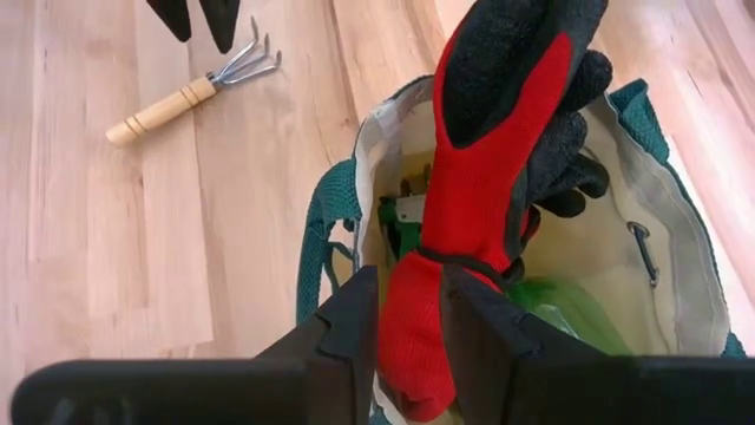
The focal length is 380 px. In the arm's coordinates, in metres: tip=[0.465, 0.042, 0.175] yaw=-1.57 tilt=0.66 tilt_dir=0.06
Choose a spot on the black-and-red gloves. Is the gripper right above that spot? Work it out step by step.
Black-and-red gloves: pixel (490, 177)
Going straight down, the gripper lands at: (405, 299)
Offset right in the picture: about 0.033 m
Offset up in the picture: about 0.045 m
Picture right, in the arm's axes = (cos(yaw), sin(yaw)) = (cos(-1.57), sin(-1.57)) = (0.001, -1.000)
Picture up, in the arm's axes = (-sin(yaw), cos(yaw)) = (1.000, 0.001)
Move = offset right * picture right + offset up * picture up = 0.033 * (0.001, -1.000) + 0.045 * (1.000, 0.001) = (0.045, -0.033) m
Goal = tip + move = (0.465, 0.042) + (0.045, -0.033) = (0.510, 0.009) m
Length of the move = sqrt(0.045^2 + (-0.033)^2) = 0.056 m
Lined up (within 0.02 m)? 0.056 >= 0.02, so no
